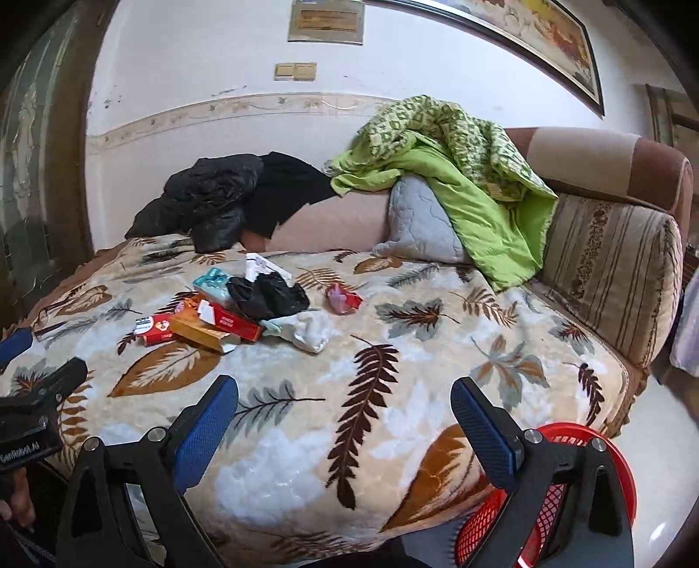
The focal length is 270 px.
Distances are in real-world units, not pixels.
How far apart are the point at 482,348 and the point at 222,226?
2.399 feet

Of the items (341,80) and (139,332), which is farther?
(341,80)

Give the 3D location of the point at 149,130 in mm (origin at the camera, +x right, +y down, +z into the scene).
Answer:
(-861, -755, 760)

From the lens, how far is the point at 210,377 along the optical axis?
0.945 ft

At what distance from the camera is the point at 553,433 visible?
8.24 inches

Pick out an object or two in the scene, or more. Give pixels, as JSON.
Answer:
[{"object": "red basket", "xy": [549, 505]}]

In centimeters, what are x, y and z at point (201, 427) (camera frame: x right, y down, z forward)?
(-4.9, 4.2, 7.5)

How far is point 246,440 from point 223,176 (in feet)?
2.578

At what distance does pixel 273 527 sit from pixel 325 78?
130.7 centimetres

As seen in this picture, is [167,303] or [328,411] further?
[167,303]

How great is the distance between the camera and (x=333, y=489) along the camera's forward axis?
19.7 centimetres

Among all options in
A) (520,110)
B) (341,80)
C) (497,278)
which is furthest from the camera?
(520,110)

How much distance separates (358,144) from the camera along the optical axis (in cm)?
89.7

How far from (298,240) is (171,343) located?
54.7 centimetres

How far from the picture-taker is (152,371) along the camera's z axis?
277 millimetres

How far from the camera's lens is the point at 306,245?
816 mm

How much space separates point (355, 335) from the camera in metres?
0.398

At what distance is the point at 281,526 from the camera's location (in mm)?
181
